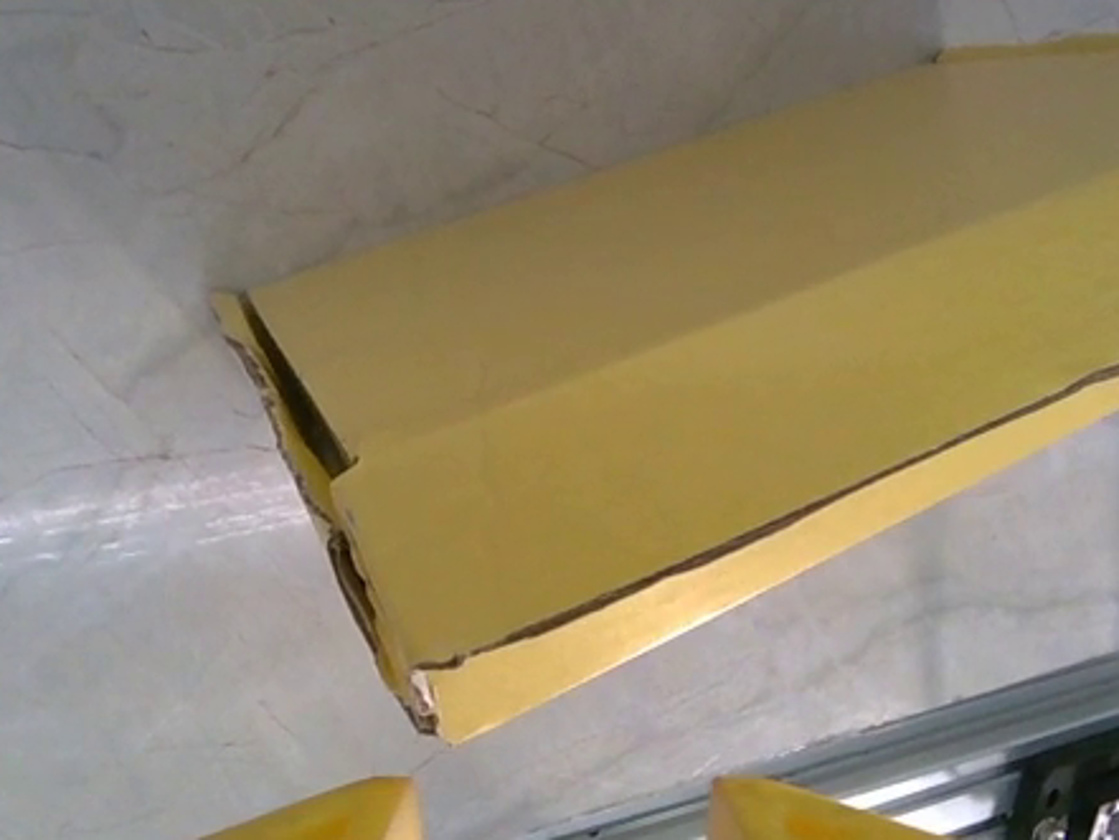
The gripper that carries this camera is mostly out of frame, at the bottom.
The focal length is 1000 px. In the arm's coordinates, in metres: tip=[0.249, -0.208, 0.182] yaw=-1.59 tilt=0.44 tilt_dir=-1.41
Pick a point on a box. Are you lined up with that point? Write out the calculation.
Box: pixel (584, 412)
Spot straight below the gripper: (262, 368)
Error right in the image ~ 0.018 m
Error up in the image ~ 0.027 m (measured parallel to the ground, though from here the point appears below the landing spot)
Image right, in the arm's axes = (cos(yaw), sin(yaw)) = (cos(-1.59), sin(-1.59)) = (-0.019, -1.000)
Image up, in the arm's axes = (-sin(yaw), cos(yaw)) = (1.000, -0.019)
Move = error right * image right + error up * image up = 0.018 * (-0.019, -1.000) + 0.027 * (1.000, -0.019) = (0.027, -0.019) m
Goal = tip + move = (0.249, -0.208) + (0.027, -0.019) = (0.276, -0.227) m
Distance to move = sqrt(0.027**2 + (-0.019)**2) = 0.033 m
Lined up (within 0.02 m)? 0.033 >= 0.02, so no
